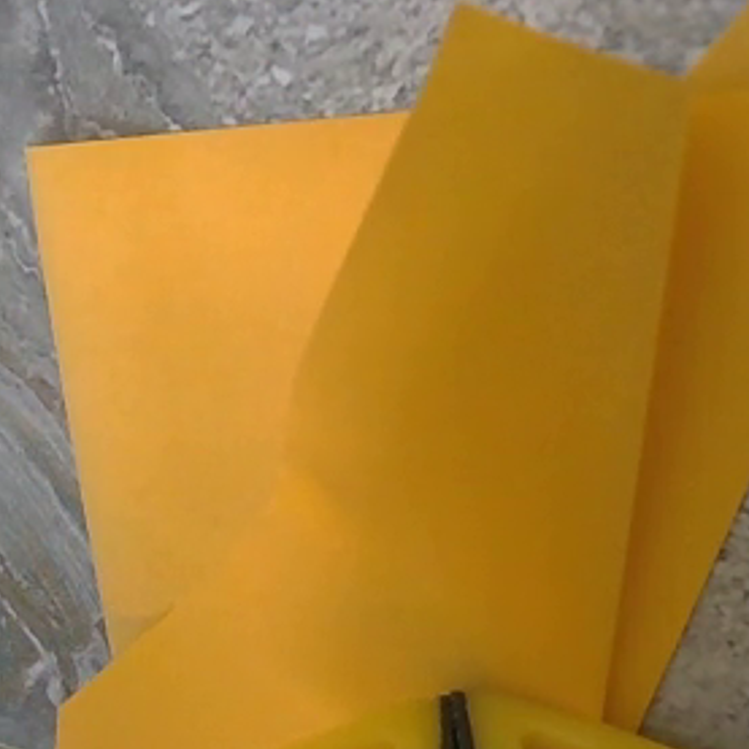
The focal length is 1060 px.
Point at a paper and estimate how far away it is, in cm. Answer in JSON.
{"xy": [428, 385], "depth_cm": 8.2}
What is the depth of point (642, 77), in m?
0.068
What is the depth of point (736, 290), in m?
0.069
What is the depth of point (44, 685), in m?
0.132
